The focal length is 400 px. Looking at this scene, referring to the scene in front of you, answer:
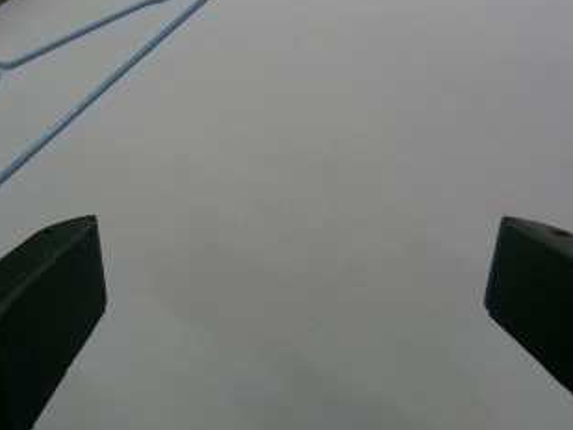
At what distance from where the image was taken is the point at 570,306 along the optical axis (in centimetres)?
7.8

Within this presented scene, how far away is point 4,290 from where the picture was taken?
0.058 m

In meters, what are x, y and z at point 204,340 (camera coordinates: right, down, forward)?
(-0.037, 0.057, 0.182)

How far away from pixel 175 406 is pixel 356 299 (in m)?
0.092

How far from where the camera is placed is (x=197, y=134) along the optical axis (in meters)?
0.251

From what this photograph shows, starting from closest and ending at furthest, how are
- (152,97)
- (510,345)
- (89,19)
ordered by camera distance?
(510,345) → (152,97) → (89,19)

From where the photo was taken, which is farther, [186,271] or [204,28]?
[204,28]

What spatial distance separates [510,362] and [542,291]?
0.105 metres

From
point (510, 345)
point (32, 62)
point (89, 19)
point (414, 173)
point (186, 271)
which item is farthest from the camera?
point (89, 19)

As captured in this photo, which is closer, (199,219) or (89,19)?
(199,219)

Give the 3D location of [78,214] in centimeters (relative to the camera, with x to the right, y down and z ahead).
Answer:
(-12.0, 0.0, 22.4)

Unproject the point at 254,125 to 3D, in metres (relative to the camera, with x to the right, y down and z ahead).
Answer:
(-0.020, -0.056, 0.252)

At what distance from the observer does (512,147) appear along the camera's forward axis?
0.229m

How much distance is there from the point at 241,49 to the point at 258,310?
20.0 cm

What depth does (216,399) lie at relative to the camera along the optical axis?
0.168 metres

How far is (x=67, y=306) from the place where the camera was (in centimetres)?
7.3

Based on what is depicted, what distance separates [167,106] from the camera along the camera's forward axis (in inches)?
10.53

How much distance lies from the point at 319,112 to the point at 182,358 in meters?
0.164

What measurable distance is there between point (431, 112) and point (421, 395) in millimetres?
160

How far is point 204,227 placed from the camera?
0.701 ft

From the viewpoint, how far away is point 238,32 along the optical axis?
12.11 inches

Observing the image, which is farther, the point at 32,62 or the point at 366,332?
the point at 32,62

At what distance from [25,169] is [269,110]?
162mm
